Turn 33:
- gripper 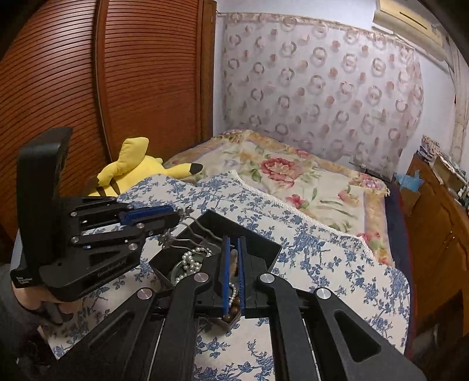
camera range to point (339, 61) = 115.2cm.
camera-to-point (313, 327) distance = 5.5cm.
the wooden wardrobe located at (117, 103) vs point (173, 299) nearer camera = Point (173, 299).
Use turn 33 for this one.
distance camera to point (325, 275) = 25.1cm.
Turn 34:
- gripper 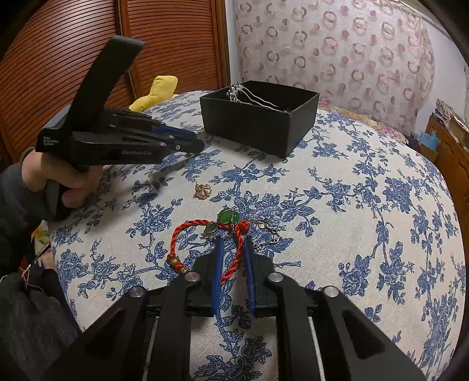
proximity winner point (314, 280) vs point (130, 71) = Point (314, 280).
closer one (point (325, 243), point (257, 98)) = Point (325, 243).
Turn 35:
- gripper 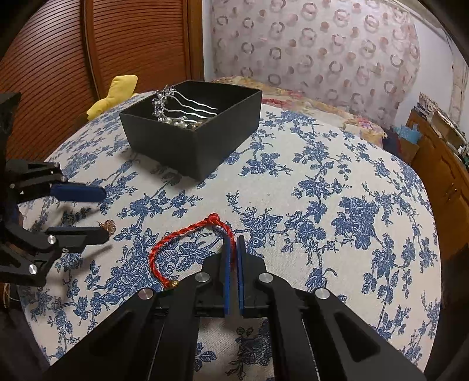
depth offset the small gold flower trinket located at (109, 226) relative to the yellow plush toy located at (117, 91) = -33.6cm.
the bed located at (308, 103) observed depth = 102.8cm.
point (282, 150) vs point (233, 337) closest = Point (233, 337).
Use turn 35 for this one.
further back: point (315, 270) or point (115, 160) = Point (115, 160).
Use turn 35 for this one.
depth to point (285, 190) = 16.5cm.
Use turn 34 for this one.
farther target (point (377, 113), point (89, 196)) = Point (377, 113).
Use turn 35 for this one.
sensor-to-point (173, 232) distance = 13.4cm.
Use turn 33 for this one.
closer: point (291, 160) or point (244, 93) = Point (291, 160).
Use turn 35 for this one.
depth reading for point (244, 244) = 10.9cm.
